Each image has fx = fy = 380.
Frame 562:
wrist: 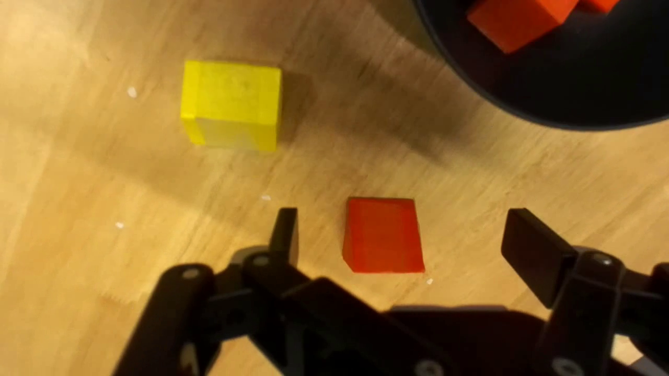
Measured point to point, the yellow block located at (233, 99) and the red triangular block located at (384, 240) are 4.3 in apart.
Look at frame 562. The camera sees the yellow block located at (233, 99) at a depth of 6.4 in.
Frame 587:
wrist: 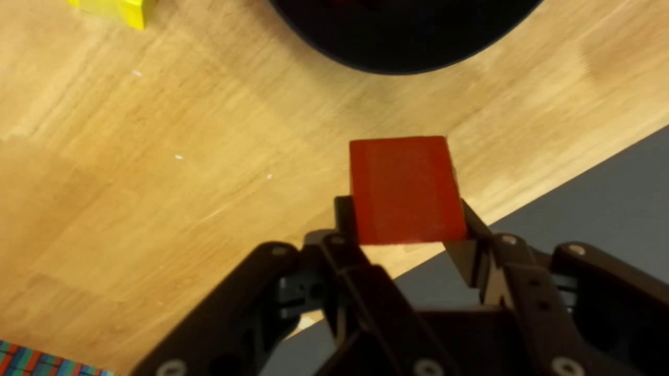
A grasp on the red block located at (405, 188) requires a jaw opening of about 1.6 in.
